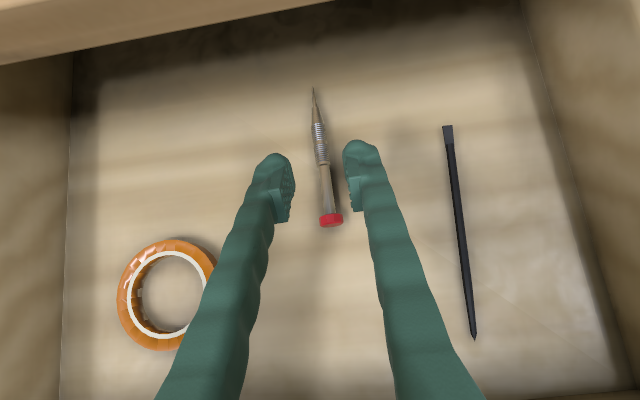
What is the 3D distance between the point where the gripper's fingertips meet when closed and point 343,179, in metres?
0.07

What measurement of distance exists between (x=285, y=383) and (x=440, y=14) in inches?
11.94

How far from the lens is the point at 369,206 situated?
0.380 feet

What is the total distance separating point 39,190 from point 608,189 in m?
0.39

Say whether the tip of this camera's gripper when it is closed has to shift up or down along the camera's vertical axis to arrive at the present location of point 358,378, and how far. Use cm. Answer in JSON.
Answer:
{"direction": "down", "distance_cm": 13.5}

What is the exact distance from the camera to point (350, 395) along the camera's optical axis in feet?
0.68

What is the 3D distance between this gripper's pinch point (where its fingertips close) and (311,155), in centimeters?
7.3

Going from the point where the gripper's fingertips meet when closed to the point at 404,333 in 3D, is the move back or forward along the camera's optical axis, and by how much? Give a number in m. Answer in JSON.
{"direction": "back", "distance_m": 0.107}

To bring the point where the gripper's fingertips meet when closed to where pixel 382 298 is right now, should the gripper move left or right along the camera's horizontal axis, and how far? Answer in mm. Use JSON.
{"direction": "right", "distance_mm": 18}

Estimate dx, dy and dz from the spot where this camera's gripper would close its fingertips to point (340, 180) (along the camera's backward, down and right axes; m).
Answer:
(-0.064, 0.002, 0.016)

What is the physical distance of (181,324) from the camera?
0.23m

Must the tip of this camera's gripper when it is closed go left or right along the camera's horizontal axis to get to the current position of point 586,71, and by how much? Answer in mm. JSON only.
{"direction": "right", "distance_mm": 166}

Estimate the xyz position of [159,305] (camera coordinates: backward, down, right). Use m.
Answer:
(-0.233, 0.078, -0.119)

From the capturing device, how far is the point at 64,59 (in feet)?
0.91

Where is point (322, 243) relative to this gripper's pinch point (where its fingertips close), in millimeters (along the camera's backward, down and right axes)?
(-57, 48, 3)

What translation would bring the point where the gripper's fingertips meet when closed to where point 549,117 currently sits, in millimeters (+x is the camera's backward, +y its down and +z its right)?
(-57, -44, 168)

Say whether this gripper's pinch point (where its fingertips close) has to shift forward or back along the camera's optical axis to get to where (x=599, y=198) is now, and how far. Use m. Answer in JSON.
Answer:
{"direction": "forward", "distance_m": 0.027}

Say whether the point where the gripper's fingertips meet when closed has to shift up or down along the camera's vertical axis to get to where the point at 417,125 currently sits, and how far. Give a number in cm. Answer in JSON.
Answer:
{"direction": "up", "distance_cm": 4.0}

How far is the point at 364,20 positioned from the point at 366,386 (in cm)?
27.8

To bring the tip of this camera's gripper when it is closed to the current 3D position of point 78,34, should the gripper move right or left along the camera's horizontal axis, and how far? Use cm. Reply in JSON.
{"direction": "left", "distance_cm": 8.9}
